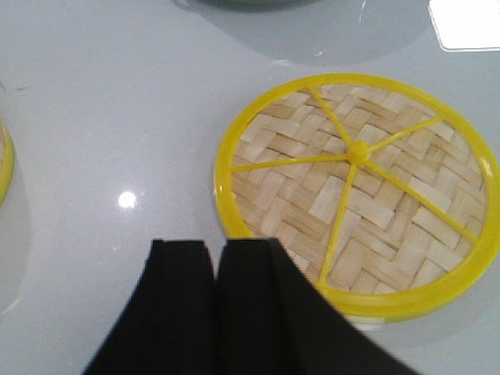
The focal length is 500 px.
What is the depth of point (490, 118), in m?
0.45
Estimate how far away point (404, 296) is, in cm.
33.6
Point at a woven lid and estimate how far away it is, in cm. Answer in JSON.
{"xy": [376, 184], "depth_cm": 37.0}
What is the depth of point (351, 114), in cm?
41.8
